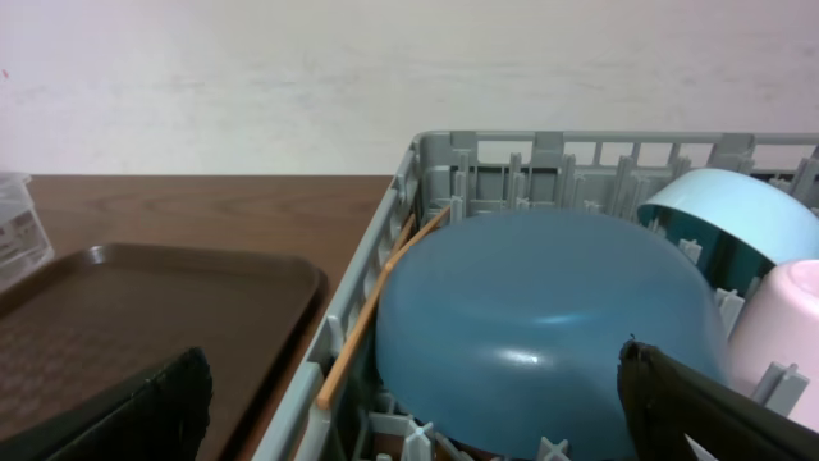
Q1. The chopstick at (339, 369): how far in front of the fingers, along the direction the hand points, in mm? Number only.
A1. 84

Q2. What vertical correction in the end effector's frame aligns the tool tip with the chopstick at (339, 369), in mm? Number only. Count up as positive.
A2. -76

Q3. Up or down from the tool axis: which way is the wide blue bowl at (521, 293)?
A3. down

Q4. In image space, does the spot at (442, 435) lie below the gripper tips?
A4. yes

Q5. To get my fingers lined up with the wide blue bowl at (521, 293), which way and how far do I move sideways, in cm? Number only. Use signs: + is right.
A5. 5.8

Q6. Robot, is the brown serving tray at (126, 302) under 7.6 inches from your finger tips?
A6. no

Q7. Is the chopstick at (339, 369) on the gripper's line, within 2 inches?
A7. no

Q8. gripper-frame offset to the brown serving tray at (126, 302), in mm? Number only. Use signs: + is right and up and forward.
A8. [-267, -155, 253]

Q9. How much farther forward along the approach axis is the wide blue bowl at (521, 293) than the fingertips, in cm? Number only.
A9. 10.5

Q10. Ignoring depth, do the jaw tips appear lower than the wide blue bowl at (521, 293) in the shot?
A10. yes

